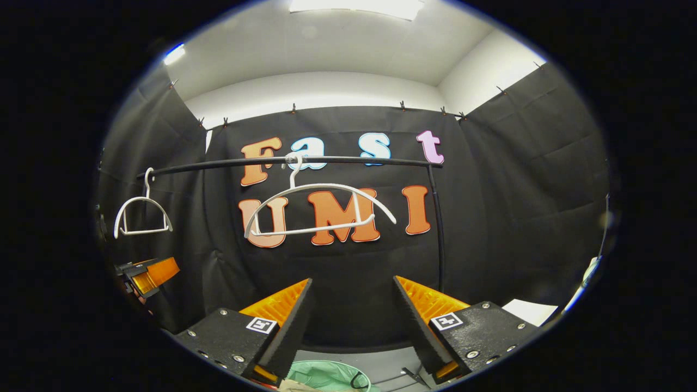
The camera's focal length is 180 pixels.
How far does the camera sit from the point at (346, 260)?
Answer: It's 859 millimeters away.
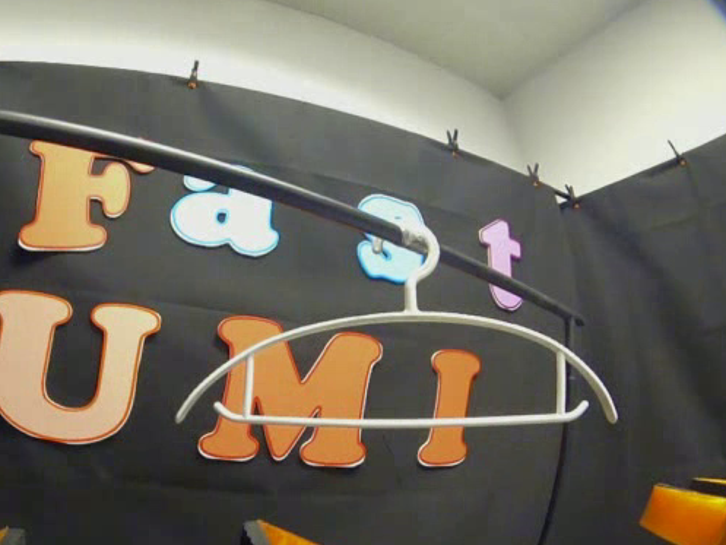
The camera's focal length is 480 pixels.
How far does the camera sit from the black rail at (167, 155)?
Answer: It's 274 millimeters away.
